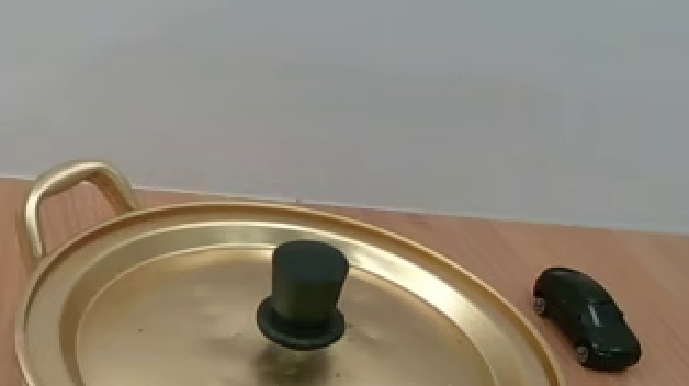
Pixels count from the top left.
Input: If the black knob and the car were towed in a line straight toward the camera, would the car be in front?
Output: no
Input: To swap the places of the car and the black knob, which way in the image must the car move, left or right?
Output: left
Input: If you cut the photo vertically between the car and the black knob, would the black knob be on the right-hand piece?
Output: no
